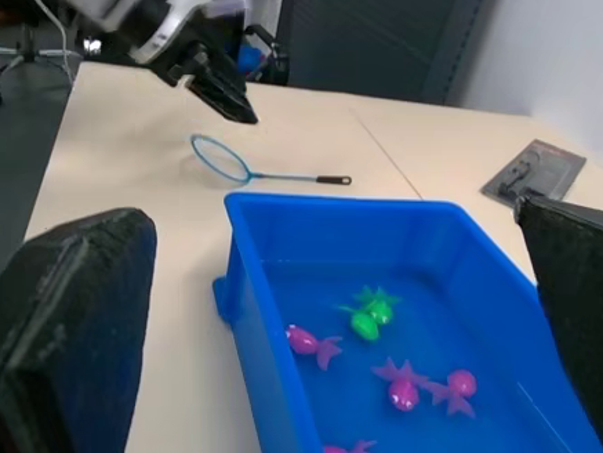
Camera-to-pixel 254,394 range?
294 millimeters
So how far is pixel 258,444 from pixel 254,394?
25 millimeters
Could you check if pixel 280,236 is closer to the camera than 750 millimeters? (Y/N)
Y
